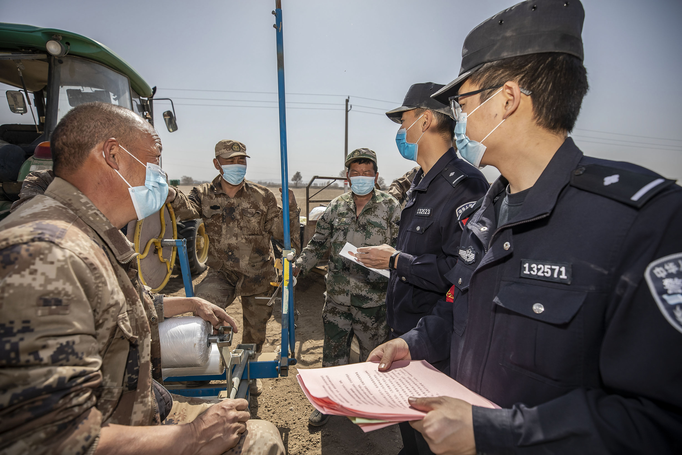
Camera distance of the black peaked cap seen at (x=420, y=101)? approximately 1.177 metres
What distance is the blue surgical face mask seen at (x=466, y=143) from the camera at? approximately 0.795 metres
